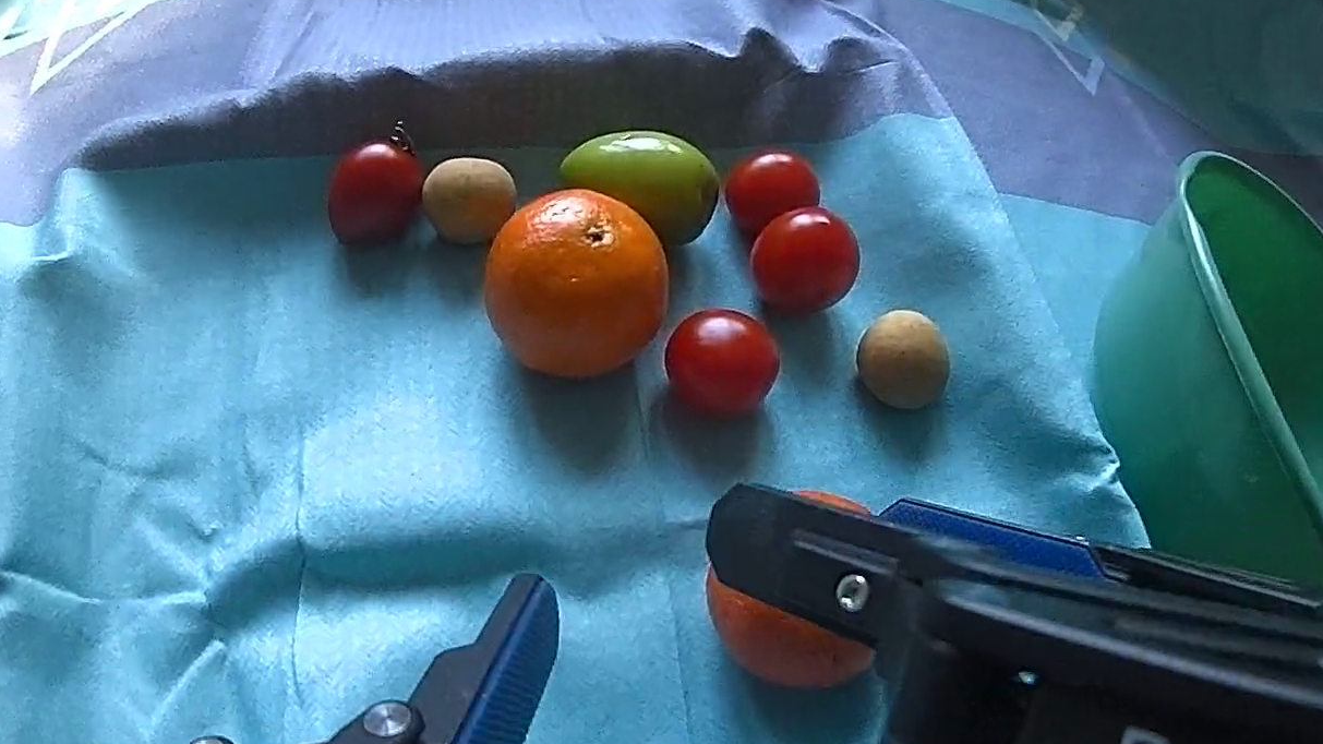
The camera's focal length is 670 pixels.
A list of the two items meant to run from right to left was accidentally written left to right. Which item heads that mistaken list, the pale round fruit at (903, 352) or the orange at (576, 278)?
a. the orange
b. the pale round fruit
a. the orange
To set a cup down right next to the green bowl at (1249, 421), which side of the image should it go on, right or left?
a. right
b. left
a. right
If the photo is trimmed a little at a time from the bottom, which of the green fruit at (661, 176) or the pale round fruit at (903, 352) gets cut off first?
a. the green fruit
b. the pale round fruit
b. the pale round fruit
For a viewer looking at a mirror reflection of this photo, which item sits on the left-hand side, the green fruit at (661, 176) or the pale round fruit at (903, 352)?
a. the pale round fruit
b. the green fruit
a. the pale round fruit
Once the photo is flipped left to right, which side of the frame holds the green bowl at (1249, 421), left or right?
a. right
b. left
b. left
